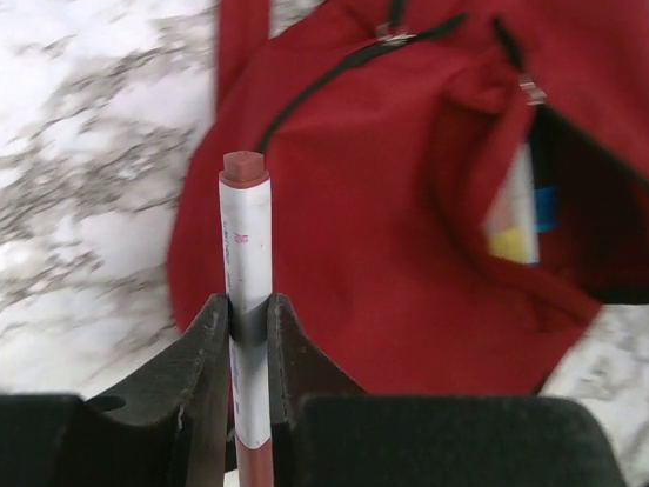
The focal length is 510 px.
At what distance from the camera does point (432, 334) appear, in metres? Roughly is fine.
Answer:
Close to 0.34 m.
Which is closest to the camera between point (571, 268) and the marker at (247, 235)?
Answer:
The marker at (247, 235) is closer.
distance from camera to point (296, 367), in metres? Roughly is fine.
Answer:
Looks like 0.09 m.
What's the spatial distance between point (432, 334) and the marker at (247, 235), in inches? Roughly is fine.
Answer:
9 in or so.
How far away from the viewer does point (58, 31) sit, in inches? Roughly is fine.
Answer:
Point (58, 31) sits about 11 in away.
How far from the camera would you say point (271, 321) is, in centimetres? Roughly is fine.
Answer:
That's 12 cm.
